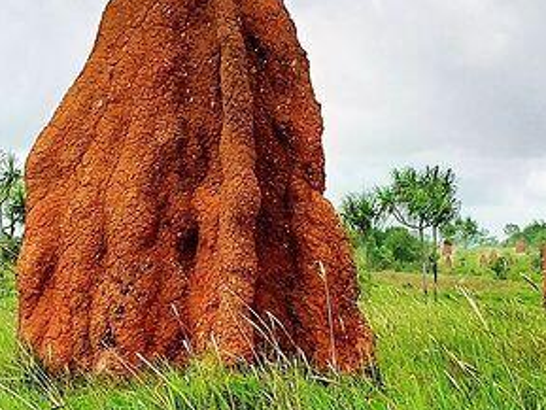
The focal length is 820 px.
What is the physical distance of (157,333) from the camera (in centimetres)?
673

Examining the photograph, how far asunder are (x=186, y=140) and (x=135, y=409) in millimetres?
3272

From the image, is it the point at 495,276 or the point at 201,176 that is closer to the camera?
the point at 201,176

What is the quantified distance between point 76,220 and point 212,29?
2058 mm

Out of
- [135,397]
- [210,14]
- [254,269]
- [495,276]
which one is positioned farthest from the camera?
[495,276]

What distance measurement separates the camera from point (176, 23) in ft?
24.6

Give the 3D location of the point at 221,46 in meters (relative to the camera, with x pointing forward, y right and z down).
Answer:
(7.35, -0.44, -1.40)

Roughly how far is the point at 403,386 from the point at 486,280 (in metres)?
51.8

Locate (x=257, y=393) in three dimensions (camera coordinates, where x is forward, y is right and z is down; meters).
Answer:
(4.78, -0.07, 1.06)

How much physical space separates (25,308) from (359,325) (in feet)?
8.99

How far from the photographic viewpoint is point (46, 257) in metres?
7.22

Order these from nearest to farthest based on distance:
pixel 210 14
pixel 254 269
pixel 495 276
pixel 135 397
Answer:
1. pixel 135 397
2. pixel 254 269
3. pixel 210 14
4. pixel 495 276

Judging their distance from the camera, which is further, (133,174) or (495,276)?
(495,276)

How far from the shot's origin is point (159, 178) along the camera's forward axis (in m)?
6.96

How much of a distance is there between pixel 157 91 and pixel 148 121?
12.0 inches

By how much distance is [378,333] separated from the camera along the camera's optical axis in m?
8.90

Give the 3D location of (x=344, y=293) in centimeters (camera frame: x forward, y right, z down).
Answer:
(674, 59, 72)

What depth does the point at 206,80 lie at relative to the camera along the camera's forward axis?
7.35m

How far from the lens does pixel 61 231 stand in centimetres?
726

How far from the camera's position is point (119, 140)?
288 inches

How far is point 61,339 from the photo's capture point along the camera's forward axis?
682 cm

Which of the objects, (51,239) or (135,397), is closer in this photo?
(135,397)

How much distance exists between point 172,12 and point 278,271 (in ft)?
8.28
